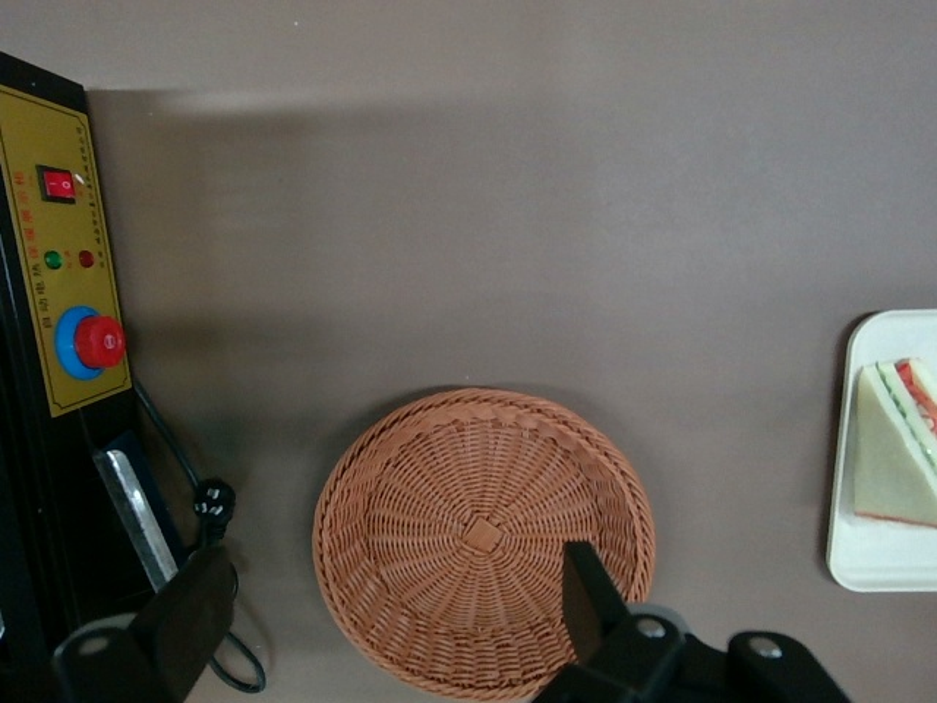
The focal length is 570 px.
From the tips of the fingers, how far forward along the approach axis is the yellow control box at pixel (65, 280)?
280 mm
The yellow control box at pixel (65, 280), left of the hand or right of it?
left
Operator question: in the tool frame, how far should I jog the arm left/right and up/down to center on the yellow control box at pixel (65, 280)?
left: 295 mm / up: 67 mm
